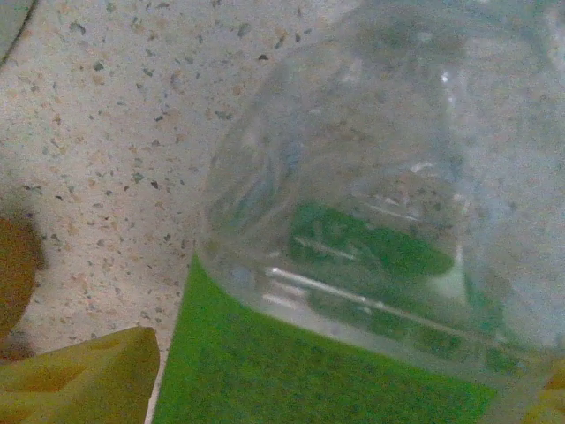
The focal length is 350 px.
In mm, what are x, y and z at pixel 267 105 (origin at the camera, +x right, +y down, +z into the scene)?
(-4, -28, 90)

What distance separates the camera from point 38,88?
0.323 feet

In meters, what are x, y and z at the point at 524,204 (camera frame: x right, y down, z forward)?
(0.061, -0.003, 0.086)

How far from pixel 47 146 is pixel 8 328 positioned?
0.054m

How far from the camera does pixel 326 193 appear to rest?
9.1 cm

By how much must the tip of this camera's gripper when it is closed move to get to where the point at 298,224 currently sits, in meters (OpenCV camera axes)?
(0.003, -0.032, -0.003)

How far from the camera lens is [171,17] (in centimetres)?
8.7

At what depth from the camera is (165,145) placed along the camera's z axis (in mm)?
97

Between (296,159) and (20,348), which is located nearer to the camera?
(296,159)

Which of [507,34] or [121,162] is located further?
[121,162]

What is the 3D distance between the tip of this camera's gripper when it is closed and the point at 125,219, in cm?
6.1

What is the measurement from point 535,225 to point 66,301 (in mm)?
145

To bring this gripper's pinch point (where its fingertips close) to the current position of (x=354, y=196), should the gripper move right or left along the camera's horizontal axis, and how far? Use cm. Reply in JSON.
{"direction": "right", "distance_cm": 1.7}

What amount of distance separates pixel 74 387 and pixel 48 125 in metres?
0.077

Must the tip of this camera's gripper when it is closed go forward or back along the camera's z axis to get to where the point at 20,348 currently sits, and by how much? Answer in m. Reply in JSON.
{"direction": "forward", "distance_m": 0.034}

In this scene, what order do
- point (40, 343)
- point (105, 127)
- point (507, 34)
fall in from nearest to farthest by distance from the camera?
point (507, 34) < point (105, 127) < point (40, 343)

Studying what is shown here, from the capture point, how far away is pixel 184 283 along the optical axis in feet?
0.340

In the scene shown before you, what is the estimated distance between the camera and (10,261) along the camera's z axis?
0.325 ft

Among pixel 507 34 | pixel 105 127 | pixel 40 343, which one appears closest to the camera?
pixel 507 34

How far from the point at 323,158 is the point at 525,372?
6.5 cm

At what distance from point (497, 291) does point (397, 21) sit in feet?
0.235

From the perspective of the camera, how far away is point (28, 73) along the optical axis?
9.8 cm

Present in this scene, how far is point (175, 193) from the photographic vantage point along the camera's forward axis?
10.0 centimetres

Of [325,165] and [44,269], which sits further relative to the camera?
[44,269]

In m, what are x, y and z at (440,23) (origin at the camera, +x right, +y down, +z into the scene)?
(0.036, -0.044, 0.078)

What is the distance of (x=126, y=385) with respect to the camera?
0.073m

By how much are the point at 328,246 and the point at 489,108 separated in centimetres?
5.0
